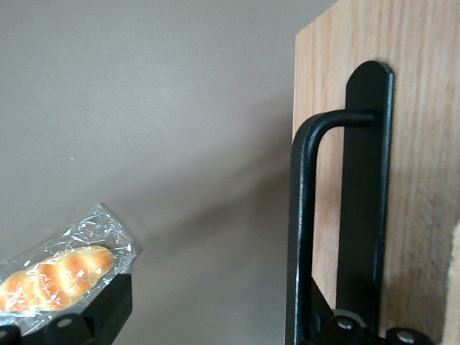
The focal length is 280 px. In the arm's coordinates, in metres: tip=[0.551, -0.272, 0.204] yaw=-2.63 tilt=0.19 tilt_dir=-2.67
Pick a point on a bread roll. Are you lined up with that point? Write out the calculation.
Bread roll: at (53, 284)
Spot straight below the gripper: (192, 191)
Offset right in the image ≈ -0.156 m
Offset up in the image ≈ -0.087 m
Image right, in the arm's axes = (cos(yaw), sin(yaw)) = (cos(-2.63), sin(-2.63)) = (-0.872, -0.490)
Image up, in the arm's axes = (-sin(yaw), cos(yaw)) = (0.490, -0.872)
Move = offset right × image right + offset up × image up = -0.156 × (-0.872, -0.490) + (-0.087) × (0.490, -0.872) = (0.093, 0.152) m
New position = tip + move = (0.551, -0.272) + (0.093, 0.152) = (0.644, -0.120) m
Length of the move = √(0.093² + 0.152²) = 0.178 m
Lined up (within 0.02 m)? 0.178 ≥ 0.02, so no
